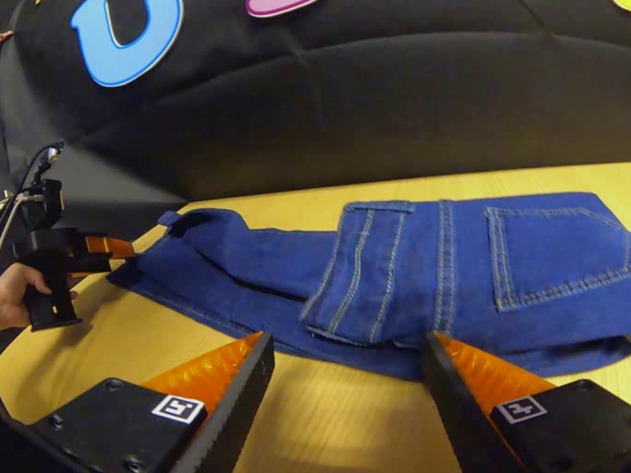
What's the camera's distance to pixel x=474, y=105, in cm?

Approximately 31 cm.

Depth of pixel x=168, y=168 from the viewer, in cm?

It's roughly 56 cm from the lens.

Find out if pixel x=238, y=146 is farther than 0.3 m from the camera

yes

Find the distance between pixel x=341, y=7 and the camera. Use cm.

About 26 cm.

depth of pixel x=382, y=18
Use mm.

About 255 mm.

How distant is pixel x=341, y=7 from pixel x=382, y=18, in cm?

Close to 5 cm.

